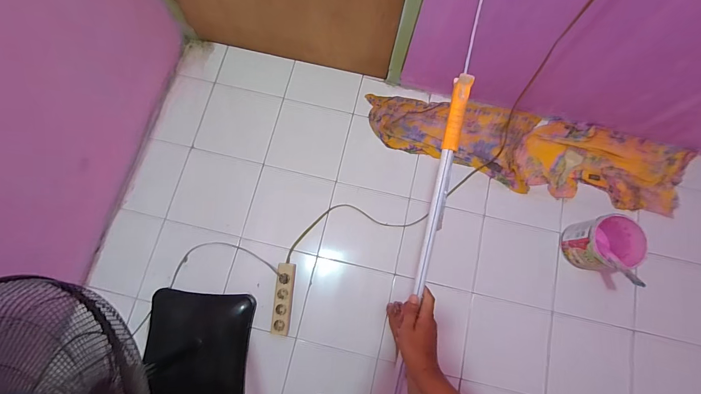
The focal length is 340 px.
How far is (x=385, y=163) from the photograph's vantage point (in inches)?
52.43

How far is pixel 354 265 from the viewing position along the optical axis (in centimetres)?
126.0

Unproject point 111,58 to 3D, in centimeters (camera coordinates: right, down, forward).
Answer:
(-77.4, -45.0, 110.3)

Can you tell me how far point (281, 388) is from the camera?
1141 millimetres

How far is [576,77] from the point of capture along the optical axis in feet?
3.715

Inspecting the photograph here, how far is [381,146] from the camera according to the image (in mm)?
1342

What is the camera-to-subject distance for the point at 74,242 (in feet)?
3.286

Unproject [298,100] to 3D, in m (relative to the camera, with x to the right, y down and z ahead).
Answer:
(-0.212, -0.391, 1.380)

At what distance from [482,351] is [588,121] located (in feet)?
3.198

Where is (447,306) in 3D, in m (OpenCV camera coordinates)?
(0.350, 0.396, 1.228)

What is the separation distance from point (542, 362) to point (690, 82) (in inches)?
39.37

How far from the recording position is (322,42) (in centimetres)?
130.0

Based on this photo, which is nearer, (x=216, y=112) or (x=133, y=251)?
(x=133, y=251)

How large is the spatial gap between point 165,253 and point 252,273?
0.326 meters

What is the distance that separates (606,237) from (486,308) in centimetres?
48.6

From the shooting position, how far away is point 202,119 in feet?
4.478

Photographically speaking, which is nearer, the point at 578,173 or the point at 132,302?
the point at 132,302

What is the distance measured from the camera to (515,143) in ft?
4.398

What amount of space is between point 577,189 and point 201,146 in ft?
4.856

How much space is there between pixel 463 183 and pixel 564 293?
0.551 meters
